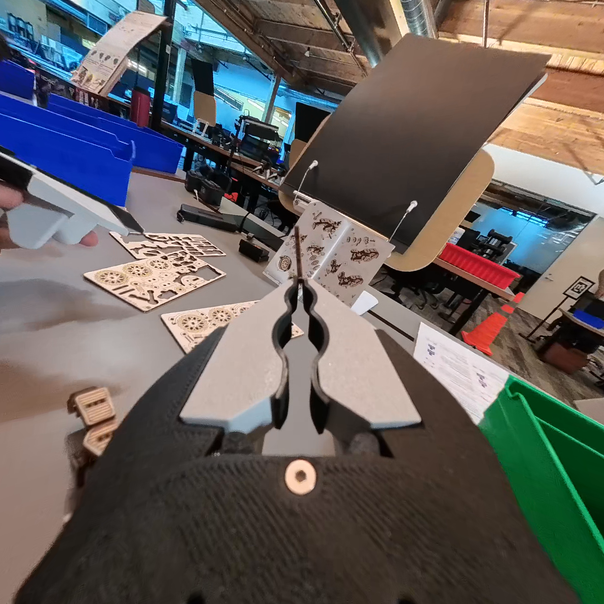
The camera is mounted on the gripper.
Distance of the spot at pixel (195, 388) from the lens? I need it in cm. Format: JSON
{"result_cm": 7.2}
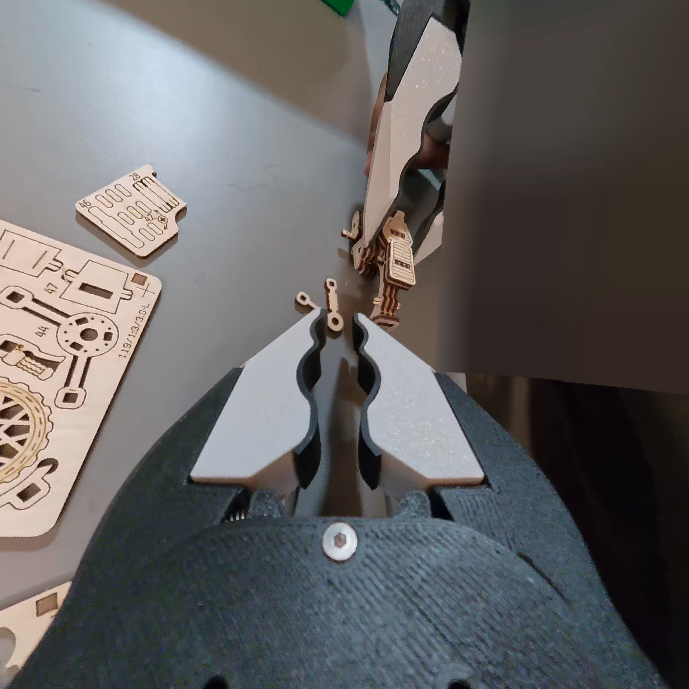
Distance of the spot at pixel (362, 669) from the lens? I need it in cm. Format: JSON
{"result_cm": 3.8}
